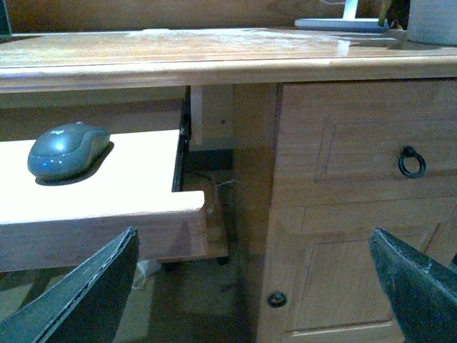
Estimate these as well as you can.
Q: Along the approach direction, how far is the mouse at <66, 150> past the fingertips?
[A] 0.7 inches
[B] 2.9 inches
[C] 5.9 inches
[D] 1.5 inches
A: C
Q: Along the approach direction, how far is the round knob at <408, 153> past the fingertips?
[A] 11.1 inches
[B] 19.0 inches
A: A
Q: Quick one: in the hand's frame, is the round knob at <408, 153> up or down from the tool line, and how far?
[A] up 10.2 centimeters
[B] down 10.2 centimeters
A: B
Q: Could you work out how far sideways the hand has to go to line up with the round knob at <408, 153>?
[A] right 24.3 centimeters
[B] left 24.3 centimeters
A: A
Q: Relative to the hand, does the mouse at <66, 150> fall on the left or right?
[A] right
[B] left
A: B
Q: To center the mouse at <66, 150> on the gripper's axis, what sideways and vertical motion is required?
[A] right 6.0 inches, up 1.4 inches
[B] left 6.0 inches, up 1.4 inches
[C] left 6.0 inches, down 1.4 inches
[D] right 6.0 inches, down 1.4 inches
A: C
